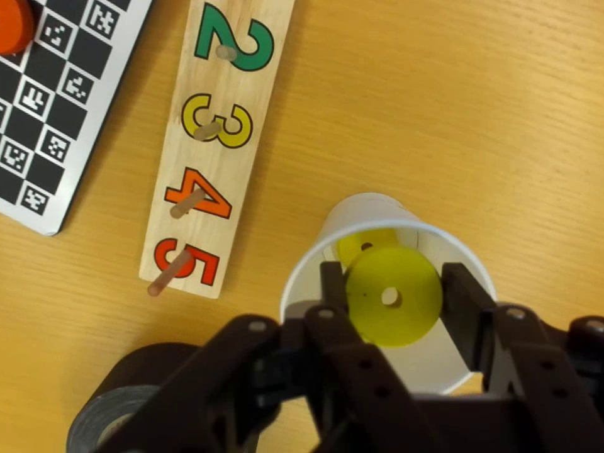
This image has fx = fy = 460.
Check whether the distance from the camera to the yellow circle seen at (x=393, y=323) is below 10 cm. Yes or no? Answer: no
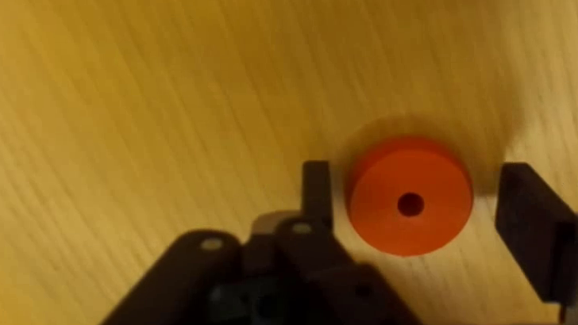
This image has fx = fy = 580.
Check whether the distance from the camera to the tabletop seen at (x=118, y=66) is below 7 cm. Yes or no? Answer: no
